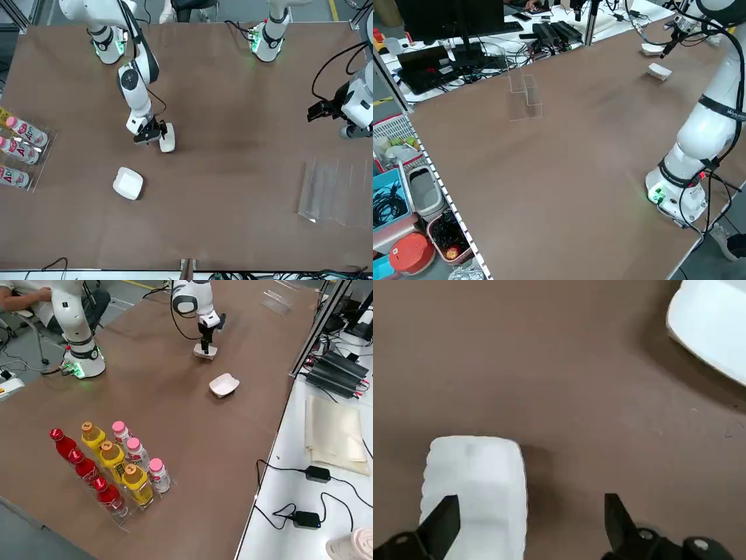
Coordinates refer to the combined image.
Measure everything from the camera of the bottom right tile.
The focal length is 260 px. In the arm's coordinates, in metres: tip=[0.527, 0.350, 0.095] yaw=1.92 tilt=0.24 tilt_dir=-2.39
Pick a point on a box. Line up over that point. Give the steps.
Box: at (722, 314)
Going straight down, the gripper lands at: (548, 473)
Gap right in the picture ≈ 0.164 m
Gap up in the picture ≈ 0.148 m
Picture right, in the arm's axes = (cos(yaw), sin(yaw)) = (cos(1.92), sin(1.92)) = (-0.342, 0.940)
Picture up, in the arm's axes = (-sin(yaw), cos(yaw)) = (-0.940, -0.342)
Move = gap right · picture right + gap up · picture up = 0.164 · (-0.342, 0.940) + 0.148 · (-0.940, -0.342) = (-0.195, 0.104) m
New position = tip + move = (0.527, 0.350) + (-0.195, 0.104) = (0.332, 0.454) m
Distance to move = √((-0.195)² + 0.104²) = 0.221 m
Lined up before the move (within 0.02 m)? 0.221 ≥ 0.02, so no
